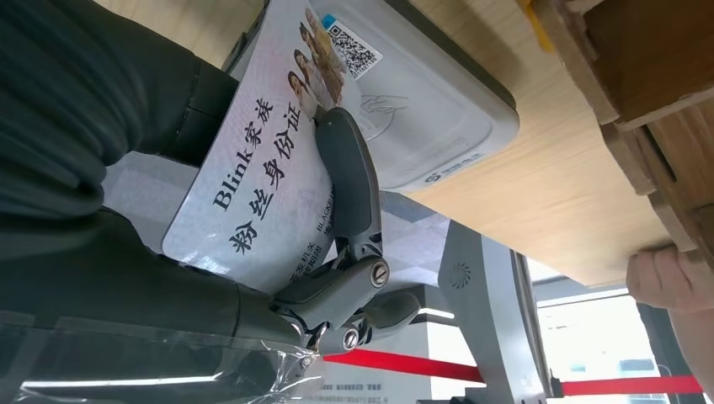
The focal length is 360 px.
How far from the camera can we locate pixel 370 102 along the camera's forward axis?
150 millimetres

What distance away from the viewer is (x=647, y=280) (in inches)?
14.99

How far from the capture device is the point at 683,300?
0.36 metres

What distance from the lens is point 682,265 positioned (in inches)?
13.94
